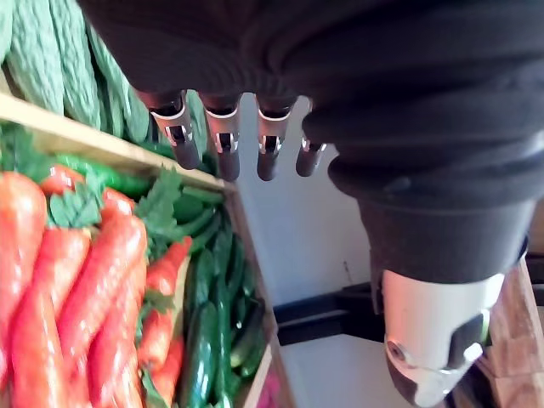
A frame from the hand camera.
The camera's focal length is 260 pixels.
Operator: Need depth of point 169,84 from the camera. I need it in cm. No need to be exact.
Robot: 8
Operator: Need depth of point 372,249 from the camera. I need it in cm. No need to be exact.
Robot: 8
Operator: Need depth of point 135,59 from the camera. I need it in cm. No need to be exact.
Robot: 7
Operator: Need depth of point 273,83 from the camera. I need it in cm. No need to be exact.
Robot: 7
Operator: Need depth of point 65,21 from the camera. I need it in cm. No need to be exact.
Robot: 23
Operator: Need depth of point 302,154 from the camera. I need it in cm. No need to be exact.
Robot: 17
